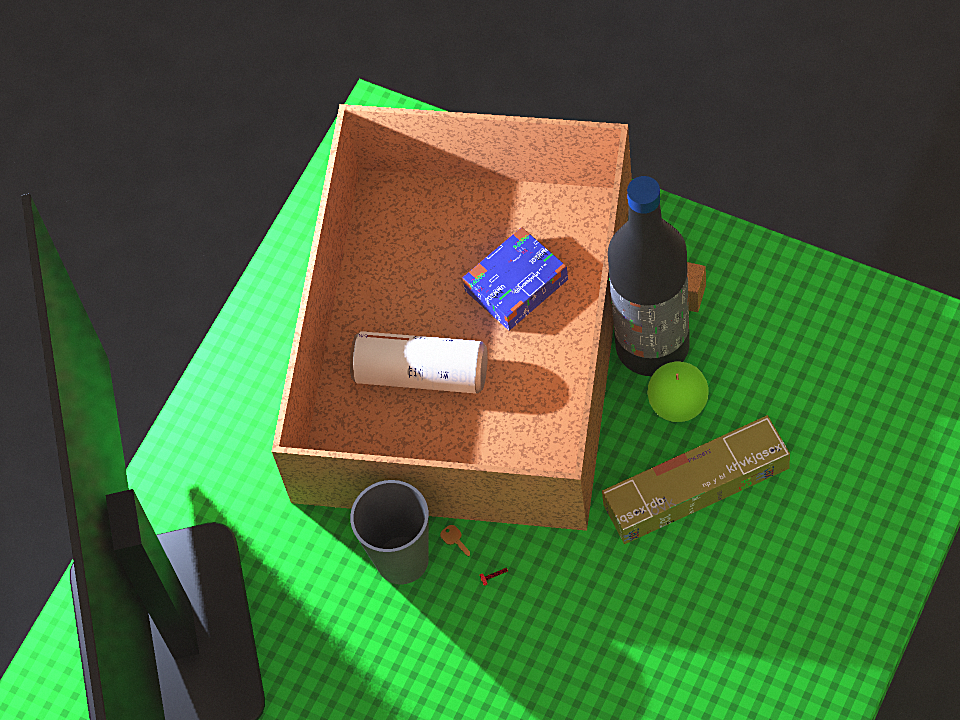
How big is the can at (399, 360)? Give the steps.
Actual size ≈ 13.9 cm
Edges: (350, 356), (486, 368)
Size in the image = √((486 − 350)² + (368 − 356)²) = 137 px
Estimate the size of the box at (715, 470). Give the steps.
Actual size ≈ 18.6 cm
Edges: (611, 518), (781, 440)
Size in the image = √((781 − 611)² + (518 − 440)²) = 187 px
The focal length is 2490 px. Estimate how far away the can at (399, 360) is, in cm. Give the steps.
Distance from the camera = focal length × actual size / size in the image = 2490 × 13.9 / 137 = 252.6 cm
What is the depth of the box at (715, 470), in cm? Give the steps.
Distance from the camera = focal length × actual size / size in the image = 2490 × 18.6 / 187 = 247.7 cm
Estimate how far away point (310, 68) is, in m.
3.778
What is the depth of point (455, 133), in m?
2.588
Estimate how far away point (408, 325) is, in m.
2.586
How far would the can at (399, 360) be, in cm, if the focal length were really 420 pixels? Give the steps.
Distance from the camera = focal length × actual size / size in the image = 420 × 13.9 / 137 = 42.6 cm
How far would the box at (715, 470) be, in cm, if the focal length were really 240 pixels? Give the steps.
Distance from the camera = focal length × actual size / size in the image = 240 × 18.6 / 187 = 23.9 cm
